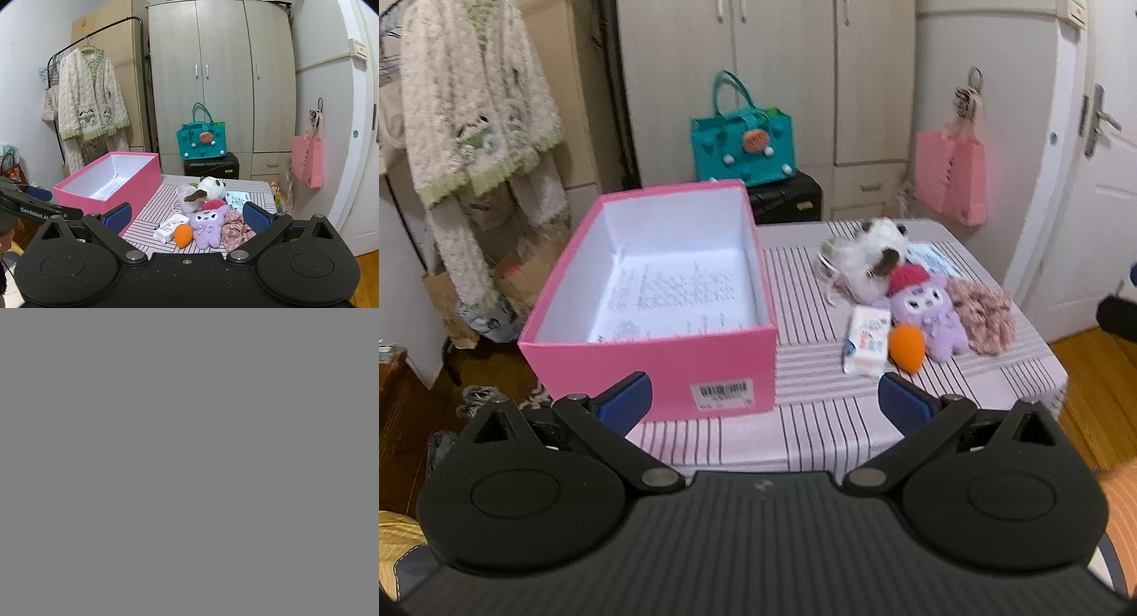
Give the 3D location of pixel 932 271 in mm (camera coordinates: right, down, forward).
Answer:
(221, -28, 419)

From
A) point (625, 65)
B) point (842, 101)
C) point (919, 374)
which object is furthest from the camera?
point (842, 101)

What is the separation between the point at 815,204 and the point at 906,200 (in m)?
0.478

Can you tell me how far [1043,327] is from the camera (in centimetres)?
102.0

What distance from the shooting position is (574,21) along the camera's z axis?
764 millimetres

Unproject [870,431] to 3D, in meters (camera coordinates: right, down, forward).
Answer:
(0.095, 0.120, 0.280)

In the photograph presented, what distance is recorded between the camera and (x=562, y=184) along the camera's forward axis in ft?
3.574

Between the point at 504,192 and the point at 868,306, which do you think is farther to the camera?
the point at 504,192

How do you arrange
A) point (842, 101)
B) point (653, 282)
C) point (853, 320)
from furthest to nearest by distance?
1. point (842, 101)
2. point (653, 282)
3. point (853, 320)

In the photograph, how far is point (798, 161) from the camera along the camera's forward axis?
1183 mm

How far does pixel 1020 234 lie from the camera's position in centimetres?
78.7

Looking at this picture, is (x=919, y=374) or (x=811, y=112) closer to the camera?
(x=919, y=374)

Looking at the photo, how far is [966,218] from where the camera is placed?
920 millimetres

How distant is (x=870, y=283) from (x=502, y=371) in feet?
4.616

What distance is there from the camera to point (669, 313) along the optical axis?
1.329ft

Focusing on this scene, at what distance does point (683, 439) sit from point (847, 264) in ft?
0.843

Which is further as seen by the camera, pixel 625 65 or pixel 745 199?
pixel 625 65

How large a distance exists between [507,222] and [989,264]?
66.07 inches

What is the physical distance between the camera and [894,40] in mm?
960

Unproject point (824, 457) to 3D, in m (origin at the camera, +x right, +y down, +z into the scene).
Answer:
(0.053, 0.136, 0.268)

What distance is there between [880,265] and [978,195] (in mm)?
767

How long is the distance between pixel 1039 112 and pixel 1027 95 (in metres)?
0.064

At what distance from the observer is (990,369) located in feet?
1.046
